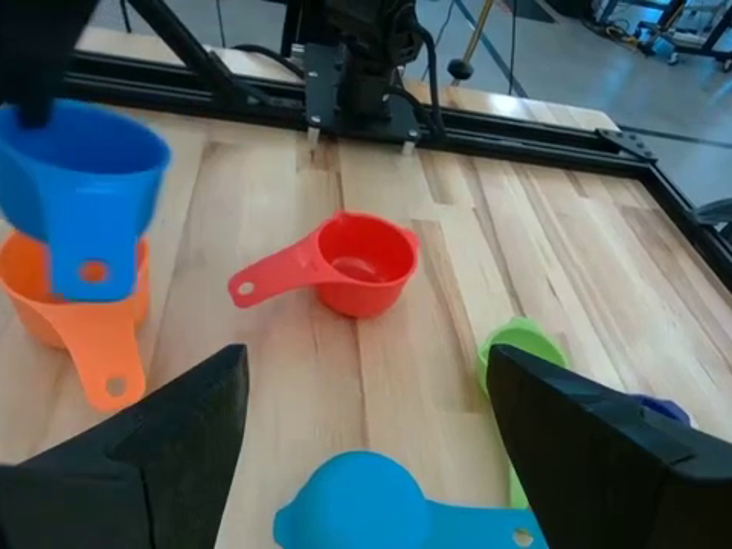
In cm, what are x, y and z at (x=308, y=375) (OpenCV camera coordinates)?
(-3.9, 6.8, 33.0)

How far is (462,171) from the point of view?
1.846 ft

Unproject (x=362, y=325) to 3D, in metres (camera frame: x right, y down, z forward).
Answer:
(-0.004, 0.038, 0.372)

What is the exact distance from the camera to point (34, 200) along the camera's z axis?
19.9cm

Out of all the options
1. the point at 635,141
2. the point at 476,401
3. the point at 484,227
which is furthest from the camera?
the point at 635,141

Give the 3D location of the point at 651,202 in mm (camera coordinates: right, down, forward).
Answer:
(338, -86, 611)

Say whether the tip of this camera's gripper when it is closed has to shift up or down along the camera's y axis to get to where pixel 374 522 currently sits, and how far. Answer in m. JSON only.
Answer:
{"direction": "down", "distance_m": 0.101}

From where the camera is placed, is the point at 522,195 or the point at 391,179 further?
the point at 522,195

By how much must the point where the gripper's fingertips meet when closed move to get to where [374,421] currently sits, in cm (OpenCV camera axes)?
(0.3, 7.5, 20.9)

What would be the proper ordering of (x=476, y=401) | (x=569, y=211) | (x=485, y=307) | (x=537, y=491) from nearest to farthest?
(x=537, y=491) < (x=476, y=401) < (x=485, y=307) < (x=569, y=211)

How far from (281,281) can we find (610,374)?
26.8cm

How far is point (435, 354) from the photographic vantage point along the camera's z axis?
0.369 meters

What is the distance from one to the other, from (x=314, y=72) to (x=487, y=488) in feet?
1.589

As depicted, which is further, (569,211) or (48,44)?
(569,211)

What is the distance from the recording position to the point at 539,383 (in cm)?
8.9

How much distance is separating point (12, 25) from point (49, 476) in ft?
0.810

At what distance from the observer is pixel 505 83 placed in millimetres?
2983

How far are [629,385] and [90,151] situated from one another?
407 mm

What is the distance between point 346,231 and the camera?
391mm

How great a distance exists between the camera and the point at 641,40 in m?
4.014

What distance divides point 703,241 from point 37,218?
61.4 centimetres

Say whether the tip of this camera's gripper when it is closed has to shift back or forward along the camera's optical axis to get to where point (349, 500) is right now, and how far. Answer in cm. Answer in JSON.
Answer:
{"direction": "forward", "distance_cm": 13.2}

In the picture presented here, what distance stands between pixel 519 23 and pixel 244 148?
4063mm

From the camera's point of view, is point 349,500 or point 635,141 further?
point 635,141

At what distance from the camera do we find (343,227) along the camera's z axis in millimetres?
389

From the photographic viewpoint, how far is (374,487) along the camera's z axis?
0.820 feet

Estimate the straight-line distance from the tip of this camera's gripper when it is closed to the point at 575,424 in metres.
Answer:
0.043
